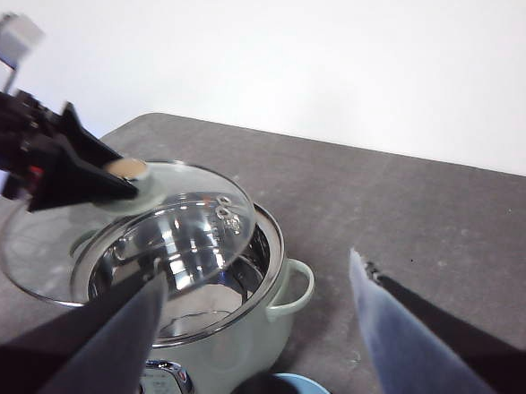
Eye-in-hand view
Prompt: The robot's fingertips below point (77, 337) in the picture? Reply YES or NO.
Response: NO.

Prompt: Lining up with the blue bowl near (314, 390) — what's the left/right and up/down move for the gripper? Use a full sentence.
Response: Aligning the claw with the blue bowl in the end effector's frame takes 0.053 m right and 0.255 m down.

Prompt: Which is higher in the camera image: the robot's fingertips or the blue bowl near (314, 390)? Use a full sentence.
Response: The robot's fingertips are higher in the camera image.

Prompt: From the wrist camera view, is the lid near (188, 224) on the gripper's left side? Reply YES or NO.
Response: YES

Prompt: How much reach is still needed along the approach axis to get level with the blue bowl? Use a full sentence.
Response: The gripper's remaining advance to be level with the blue bowl is 0.186 m.

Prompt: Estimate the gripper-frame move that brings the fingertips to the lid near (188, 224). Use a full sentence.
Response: The hand-frame displacement from the fingertips to the lid near (188, 224) is 0.093 m left, 0.157 m down and 0.359 m forward.

